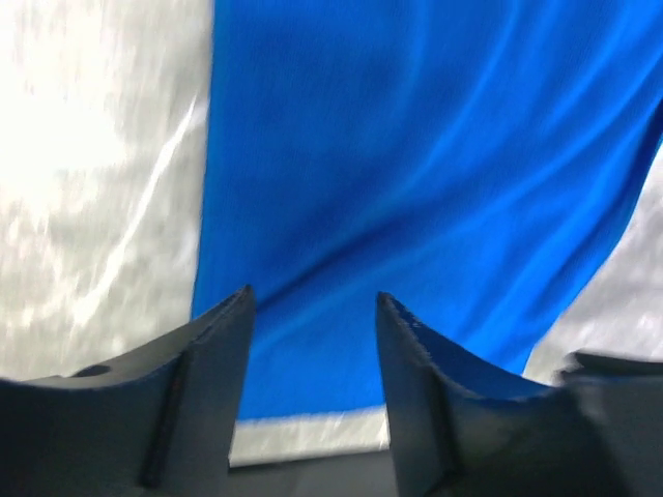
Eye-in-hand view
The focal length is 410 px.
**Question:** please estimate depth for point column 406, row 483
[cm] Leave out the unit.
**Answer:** 9

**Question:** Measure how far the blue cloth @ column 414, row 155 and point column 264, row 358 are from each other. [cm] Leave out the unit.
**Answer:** 14

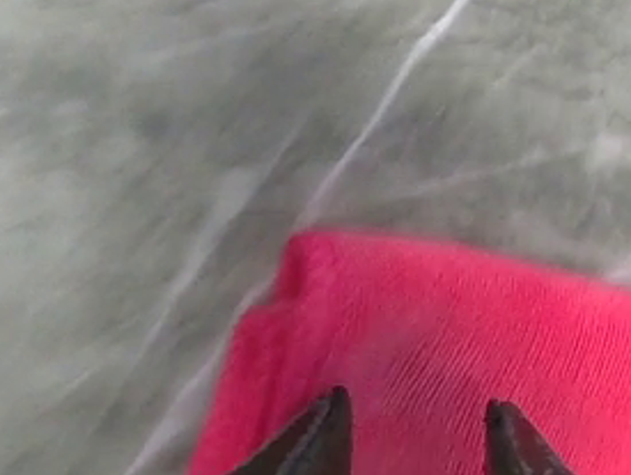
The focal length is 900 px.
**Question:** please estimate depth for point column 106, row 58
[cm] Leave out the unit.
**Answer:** 15

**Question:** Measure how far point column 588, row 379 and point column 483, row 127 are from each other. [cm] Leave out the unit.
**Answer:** 6

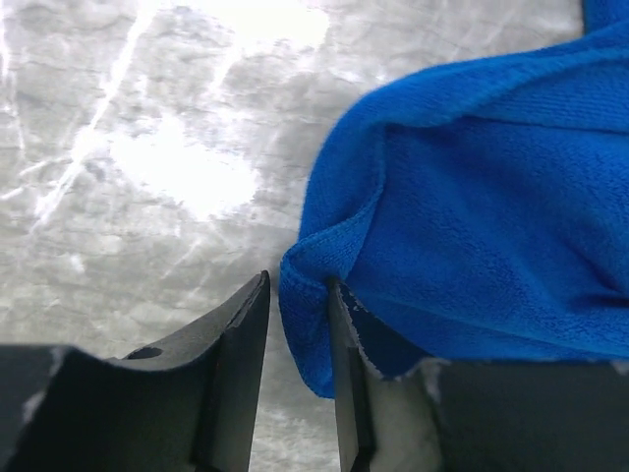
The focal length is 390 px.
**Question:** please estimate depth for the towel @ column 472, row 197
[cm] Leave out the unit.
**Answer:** 14

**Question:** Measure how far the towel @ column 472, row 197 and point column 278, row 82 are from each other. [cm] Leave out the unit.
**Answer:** 8

